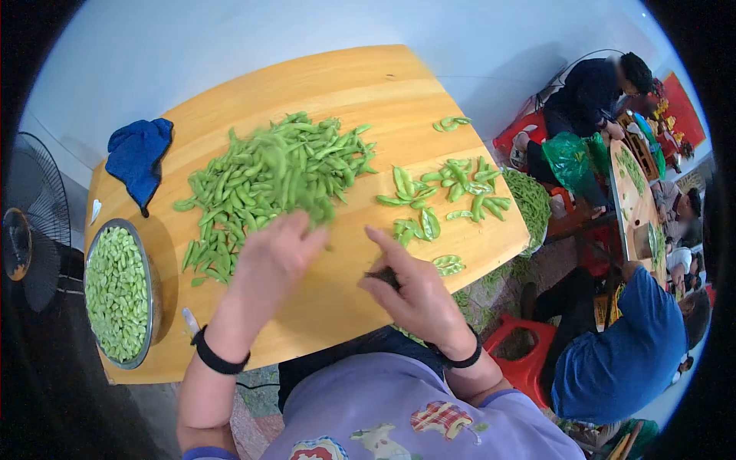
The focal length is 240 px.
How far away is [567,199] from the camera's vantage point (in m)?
1.226

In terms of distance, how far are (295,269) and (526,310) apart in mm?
1401

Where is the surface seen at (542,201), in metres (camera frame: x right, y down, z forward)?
(0.851, -0.133, 0.883)

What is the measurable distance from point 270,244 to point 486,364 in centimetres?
31.6

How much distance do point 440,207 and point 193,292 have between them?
1.364 feet

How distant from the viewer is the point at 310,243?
0.721ft

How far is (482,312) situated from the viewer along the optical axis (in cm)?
104.4

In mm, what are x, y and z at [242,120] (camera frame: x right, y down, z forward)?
(-237, -212, 382)

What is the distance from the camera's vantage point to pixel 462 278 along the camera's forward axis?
1.114 feet

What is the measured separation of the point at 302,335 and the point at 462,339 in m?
0.208

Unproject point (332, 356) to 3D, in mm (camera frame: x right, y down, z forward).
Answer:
(-56, 231, 384)

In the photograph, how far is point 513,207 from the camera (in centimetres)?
37.8

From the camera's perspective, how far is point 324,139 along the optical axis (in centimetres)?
34.3

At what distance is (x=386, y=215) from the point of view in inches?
13.96

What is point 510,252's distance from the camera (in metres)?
0.358

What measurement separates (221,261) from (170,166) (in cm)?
24.9

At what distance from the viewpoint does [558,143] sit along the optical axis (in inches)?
30.95
